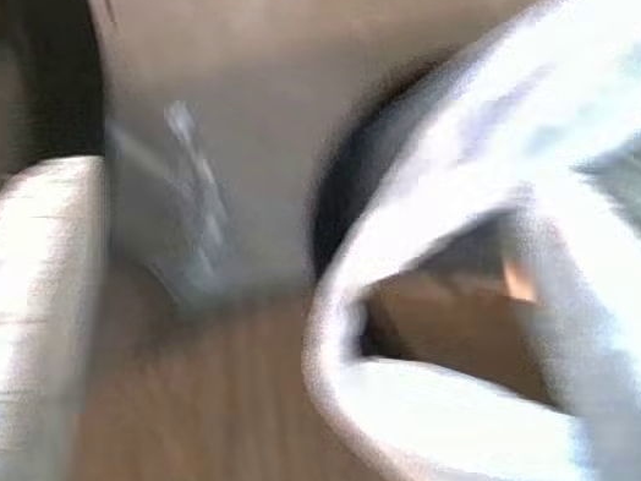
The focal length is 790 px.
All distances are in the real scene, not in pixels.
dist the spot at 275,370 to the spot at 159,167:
6 inches
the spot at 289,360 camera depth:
20 inches
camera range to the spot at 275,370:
20 inches
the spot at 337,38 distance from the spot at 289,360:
9 inches
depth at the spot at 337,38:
21 inches
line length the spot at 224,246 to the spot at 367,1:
8 inches
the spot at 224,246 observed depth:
20 inches
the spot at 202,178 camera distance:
20 inches
